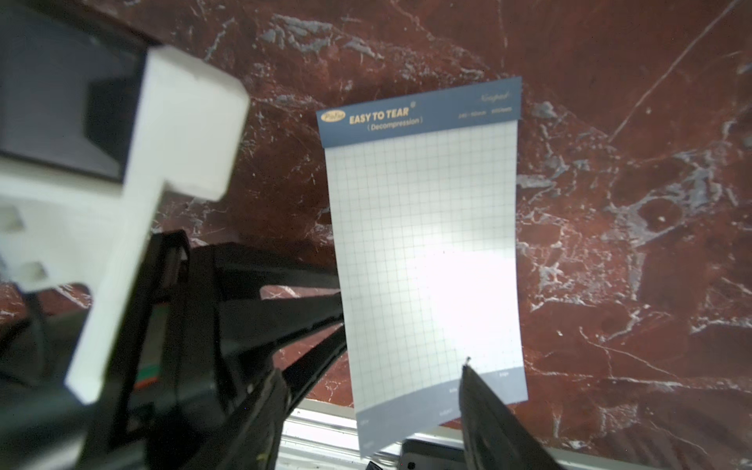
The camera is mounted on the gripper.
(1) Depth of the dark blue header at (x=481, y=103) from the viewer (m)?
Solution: Approx. 0.125 metres
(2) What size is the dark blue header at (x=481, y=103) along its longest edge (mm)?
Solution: Approx. 97 millimetres
